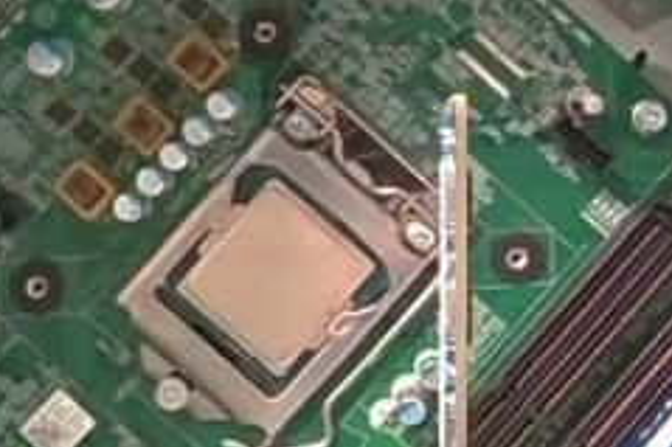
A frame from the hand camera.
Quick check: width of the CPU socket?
About 0.067 m
